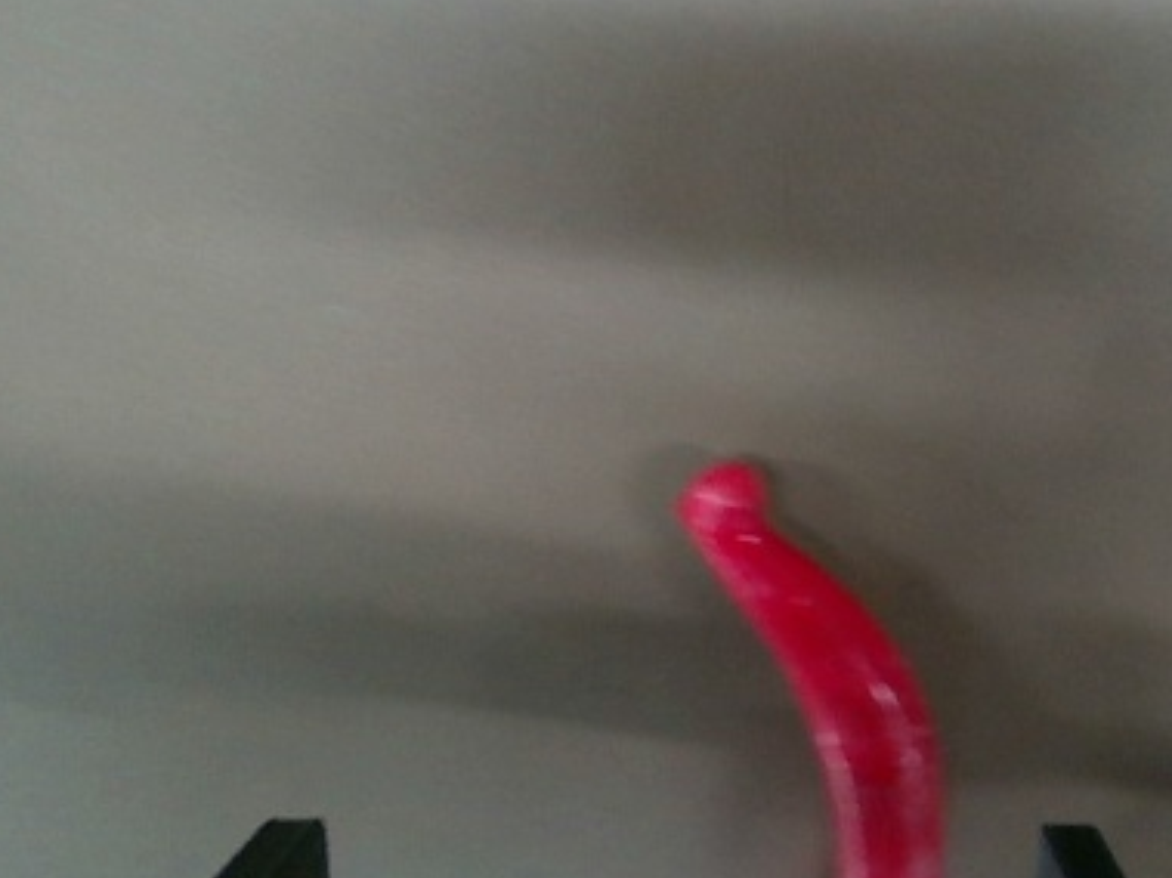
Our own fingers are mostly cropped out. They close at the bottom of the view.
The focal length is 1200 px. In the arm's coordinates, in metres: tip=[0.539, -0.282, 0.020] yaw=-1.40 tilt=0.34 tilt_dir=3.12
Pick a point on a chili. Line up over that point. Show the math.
Chili: pixel (842, 789)
Where the gripper would land: (706, 715)
Offset right in the image ~ 0.022 m
Offset up in the image ~ -0.004 m
Image right, in the arm's axes = (cos(yaw), sin(yaw)) = (cos(-1.40), sin(-1.40)) = (0.170, -0.985)
Image up, in the arm's axes = (-sin(yaw), cos(yaw)) = (0.985, 0.170)
Move = offset right * image right + offset up * image up = 0.022 * (0.170, -0.985) + (-0.004) * (0.985, 0.170) = (0.000, -0.022) m
Goal = tip + move = (0.539, -0.282) + (0.000, -0.022) = (0.539, -0.304) m
Distance to move = sqrt(0.000**2 + (-0.022)**2) = 0.022 m
Lined up before moving (within 0.02 m)? 0.022 >= 0.02, so no
